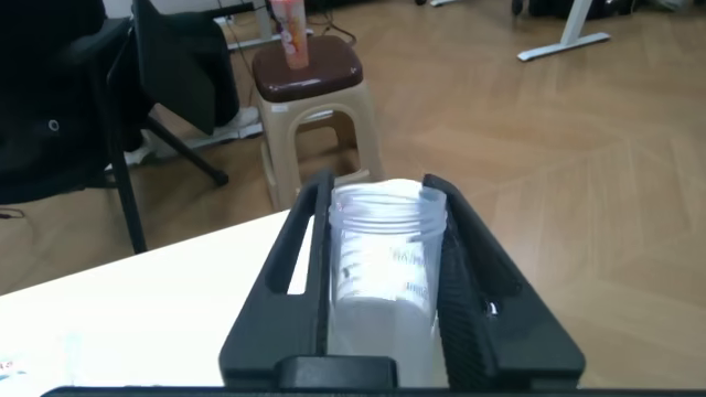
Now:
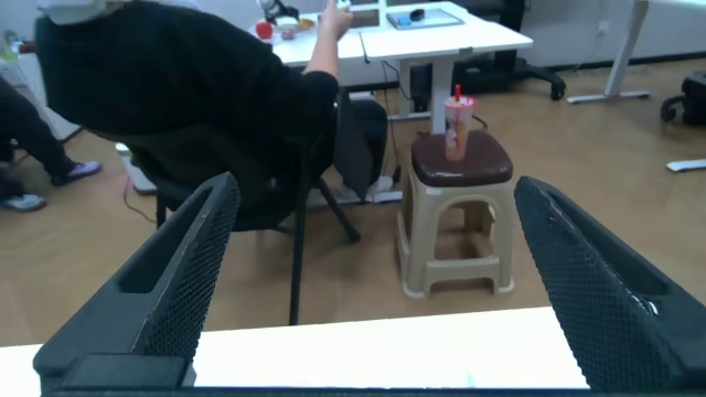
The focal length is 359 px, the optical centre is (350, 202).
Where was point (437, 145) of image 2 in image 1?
[278, 55]
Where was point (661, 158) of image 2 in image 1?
[512, 50]
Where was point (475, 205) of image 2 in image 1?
[343, 121]
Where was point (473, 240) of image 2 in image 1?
[349, 158]
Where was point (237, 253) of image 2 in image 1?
[82, 226]
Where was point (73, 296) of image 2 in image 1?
out of view
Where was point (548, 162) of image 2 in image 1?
[416, 68]
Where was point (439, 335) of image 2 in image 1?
[165, 272]
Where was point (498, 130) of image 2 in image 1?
[366, 42]
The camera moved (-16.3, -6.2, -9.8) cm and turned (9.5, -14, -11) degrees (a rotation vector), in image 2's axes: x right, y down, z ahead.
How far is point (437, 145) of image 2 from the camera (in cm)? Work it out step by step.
Same point in image 1: (278, 55)
Lens distortion: small
Corrected for the turn = (278, 55) rotated by (-9.5, 14, 11) degrees = (390, 120)
Shift in x = 390 − 437 = -47 px
Pixels from centre = 390 − 350 = 40 px
Depth = (focal length × move right − pixels from centre × move ahead) ÷ shift = (359 × (-16.3) − 40 × (-9.8)) ÷ (-47) = (-5851.7 − (-392)) ÷ (-47) = -5459.7 ÷ (-47) = 116.2 cm
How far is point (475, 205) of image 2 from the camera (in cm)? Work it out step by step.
Same point in image 1: (343, 121)
Lens distortion: small
Corrected for the turn = (343, 121) rotated by (-9.5, 14, 11) degrees = (441, 189)
Shift in x = 441 − 475 = -34 px
Pixels from centre = 441 − 350 = 91 px
Depth = (focal length × move right − pixels from centre × move ahead) ÷ shift = (359 × (-16.3) − 91 × (-9.8)) ÷ (-34) = (-5851.7 − (-891.8)) ÷ (-34) = -4959.9 ÷ (-34) = 145.9 cm
